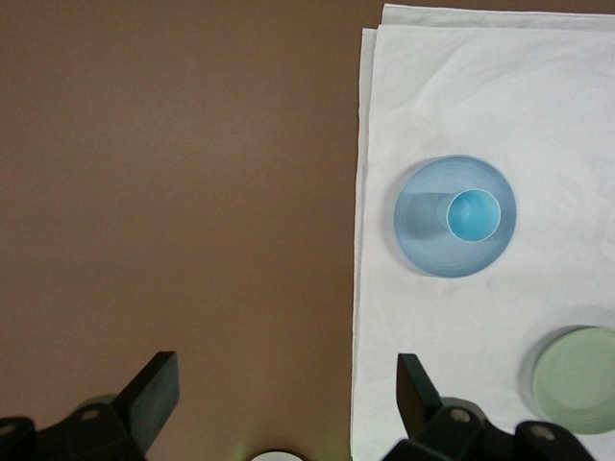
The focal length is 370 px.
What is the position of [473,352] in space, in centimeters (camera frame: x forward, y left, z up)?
(64.5, -28.4, -20.6)

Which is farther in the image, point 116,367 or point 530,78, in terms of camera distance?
point 116,367

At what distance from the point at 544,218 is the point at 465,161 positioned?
0.540 ft

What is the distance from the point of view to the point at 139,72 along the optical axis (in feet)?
1.94

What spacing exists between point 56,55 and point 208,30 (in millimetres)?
249

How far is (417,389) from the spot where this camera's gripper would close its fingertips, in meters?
0.06

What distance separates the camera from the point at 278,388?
0.67 m

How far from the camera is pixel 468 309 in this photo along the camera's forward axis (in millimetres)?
635

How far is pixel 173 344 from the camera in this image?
65.9cm

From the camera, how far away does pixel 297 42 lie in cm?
58.0

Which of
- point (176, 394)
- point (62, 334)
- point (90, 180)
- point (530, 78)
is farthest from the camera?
point (62, 334)

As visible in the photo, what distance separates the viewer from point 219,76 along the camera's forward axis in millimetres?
590

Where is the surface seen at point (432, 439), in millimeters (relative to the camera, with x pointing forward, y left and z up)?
(94, -31, -52)

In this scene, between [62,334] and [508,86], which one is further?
[62,334]

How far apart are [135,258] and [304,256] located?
11.48 inches

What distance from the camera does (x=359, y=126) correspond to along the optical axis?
59.6cm

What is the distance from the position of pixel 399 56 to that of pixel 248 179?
307 mm

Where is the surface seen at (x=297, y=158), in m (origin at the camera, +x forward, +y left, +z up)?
(0.607, 0.021, 0.123)

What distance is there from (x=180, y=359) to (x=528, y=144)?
2.273ft

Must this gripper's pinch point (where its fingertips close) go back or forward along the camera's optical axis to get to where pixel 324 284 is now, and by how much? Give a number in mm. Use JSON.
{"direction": "forward", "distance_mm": 473}

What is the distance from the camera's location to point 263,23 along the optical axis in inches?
22.69

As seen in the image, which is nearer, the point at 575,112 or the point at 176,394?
the point at 176,394

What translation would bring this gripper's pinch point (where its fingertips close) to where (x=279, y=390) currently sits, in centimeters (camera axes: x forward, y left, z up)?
(50.3, 4.6, -21.8)

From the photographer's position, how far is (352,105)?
1.941ft

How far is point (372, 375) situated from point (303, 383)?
0.12m

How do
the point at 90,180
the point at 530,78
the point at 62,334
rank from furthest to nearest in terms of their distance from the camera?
the point at 62,334 → the point at 90,180 → the point at 530,78

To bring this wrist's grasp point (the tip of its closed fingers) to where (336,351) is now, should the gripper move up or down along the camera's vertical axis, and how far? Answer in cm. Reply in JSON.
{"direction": "down", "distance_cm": 14.2}
